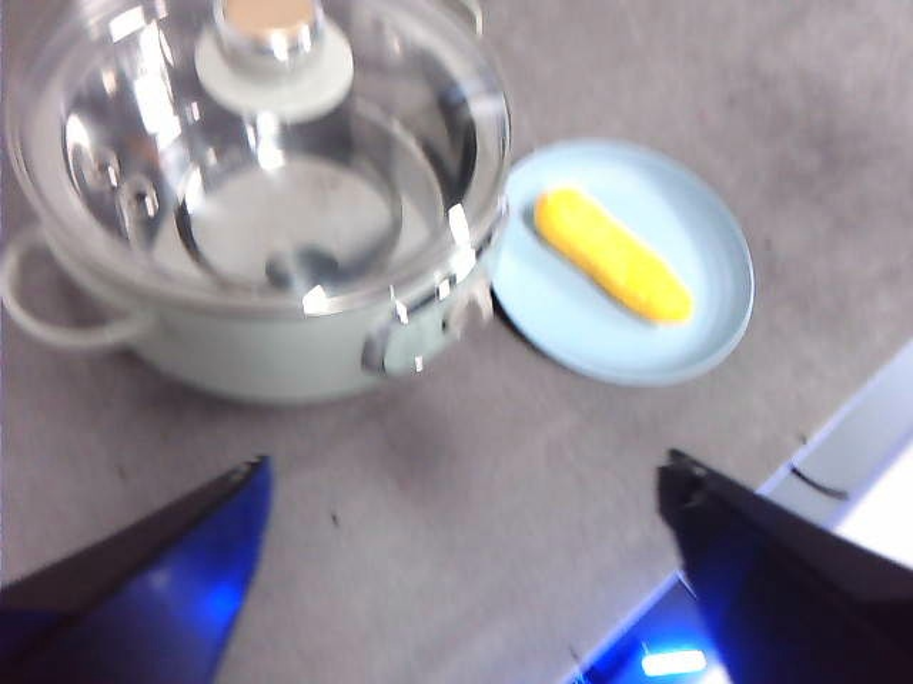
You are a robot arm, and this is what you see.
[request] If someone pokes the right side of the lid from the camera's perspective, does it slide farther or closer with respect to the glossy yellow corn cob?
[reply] farther
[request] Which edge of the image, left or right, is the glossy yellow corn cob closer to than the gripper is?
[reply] right
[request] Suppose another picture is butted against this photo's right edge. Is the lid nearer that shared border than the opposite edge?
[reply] no
